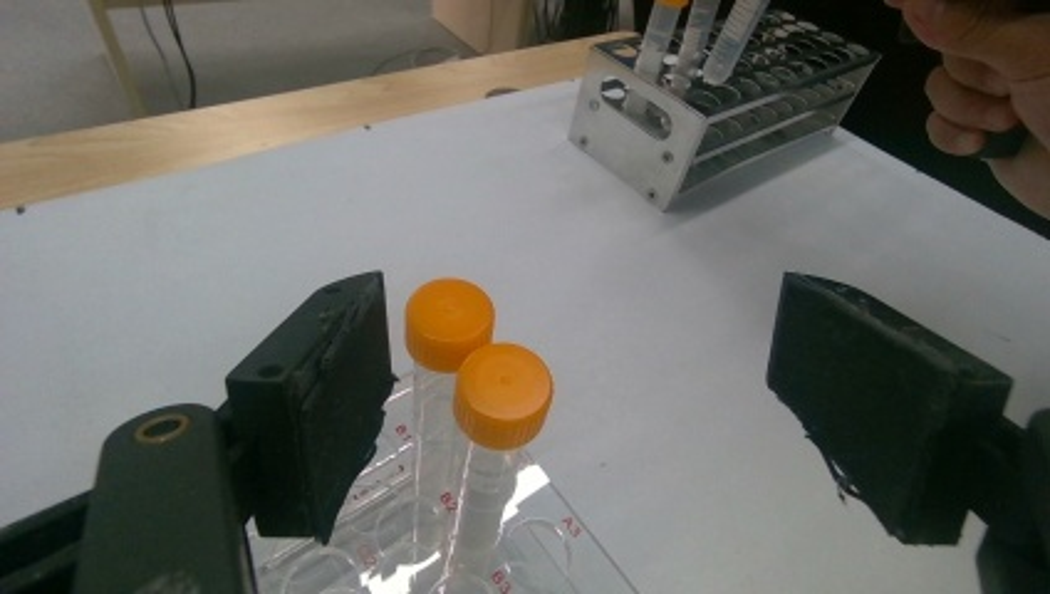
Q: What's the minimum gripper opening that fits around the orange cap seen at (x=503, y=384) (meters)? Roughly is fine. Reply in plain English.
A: The estimated width of the orange cap seen at (x=503, y=384) is 0.02 m.
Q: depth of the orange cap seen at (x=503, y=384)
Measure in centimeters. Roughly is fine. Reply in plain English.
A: Seen from the camera, the orange cap seen at (x=503, y=384) lies at a depth of 11 cm.
